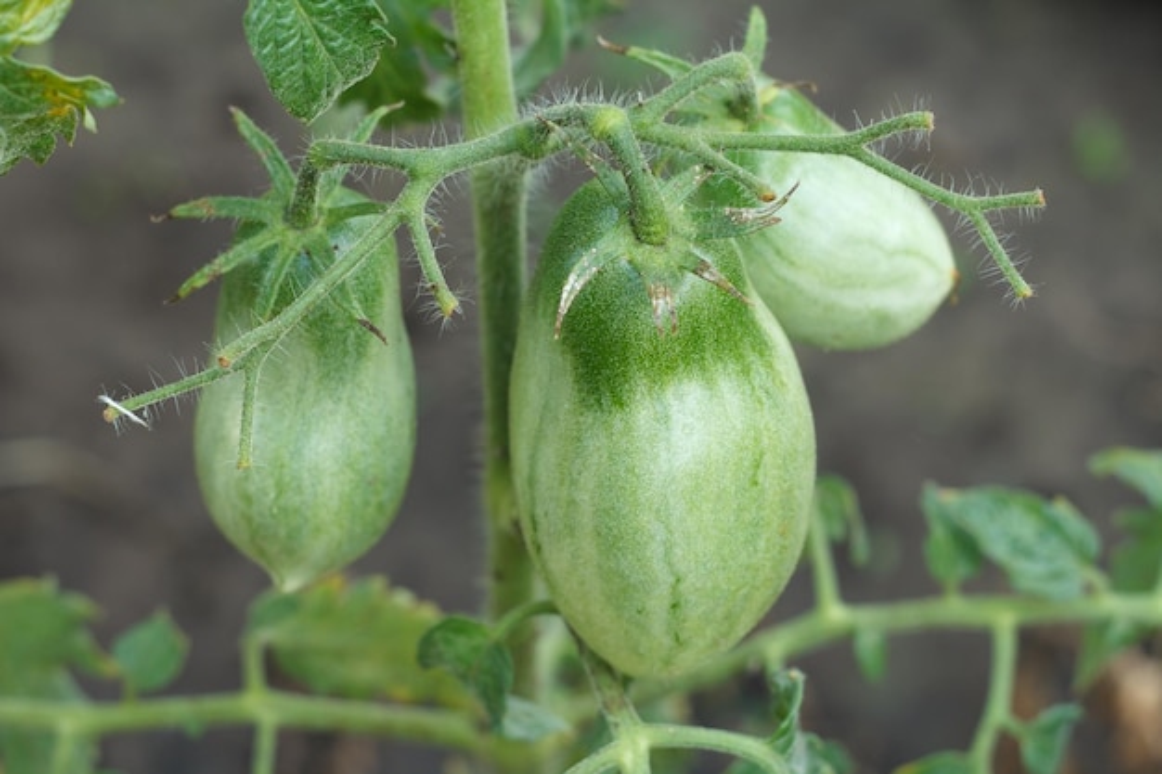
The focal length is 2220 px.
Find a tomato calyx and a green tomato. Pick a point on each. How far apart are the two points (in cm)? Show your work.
Tomato calyx: pixel (669, 253), depth ≈ 30.2 cm
Green tomato: pixel (656, 440), depth ≈ 30.2 cm
Gap in the image plane ≈ 2.6 cm
Depth gap = 30.2 − 30.2 = 0.0 cm
Distance = √(gap in the image plane² + depth gap²) = √(2.6² + 0.0²) = 2.6 cm
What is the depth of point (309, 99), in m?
0.299
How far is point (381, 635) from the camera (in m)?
0.463
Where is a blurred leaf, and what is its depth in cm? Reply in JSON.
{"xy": [355, 641], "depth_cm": 46.2}
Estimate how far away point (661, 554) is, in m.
0.306
